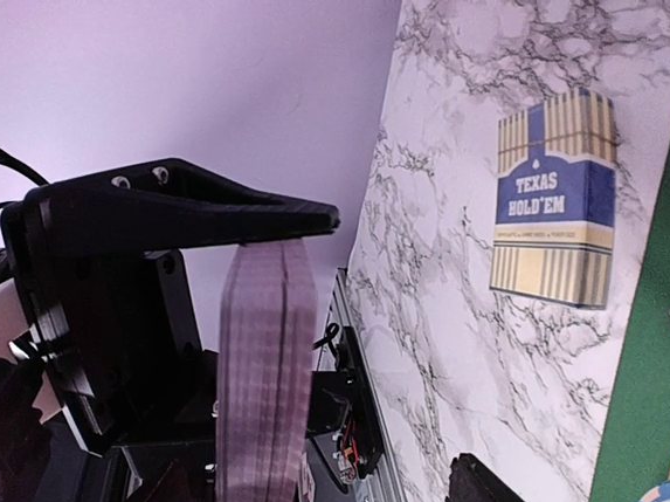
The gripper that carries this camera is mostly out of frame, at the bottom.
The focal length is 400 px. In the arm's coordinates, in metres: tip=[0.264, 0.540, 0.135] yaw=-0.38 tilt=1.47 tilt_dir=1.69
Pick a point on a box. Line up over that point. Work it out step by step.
Box: at (553, 236)
Going straight down, the gripper lands at: (321, 482)
Error right in the image ~ 0.014 m
Error up in the image ~ 0.085 m
Image right, in the arm's axes = (cos(yaw), sin(yaw)) = (cos(-0.38), sin(-0.38)) = (0.929, -0.371)
Image up, in the arm's axes = (-sin(yaw), cos(yaw)) = (0.371, 0.929)
Move = error right * image right + error up * image up = 0.014 * (0.929, -0.371) + 0.085 * (0.371, 0.929) = (0.045, 0.074) m
Goal = tip + move = (0.264, 0.540) + (0.045, 0.074) = (0.309, 0.614) m
Length of the move = sqrt(0.045**2 + 0.074**2) = 0.087 m
Lined up before the move (within 0.02 m)? 0.087 >= 0.02, so no
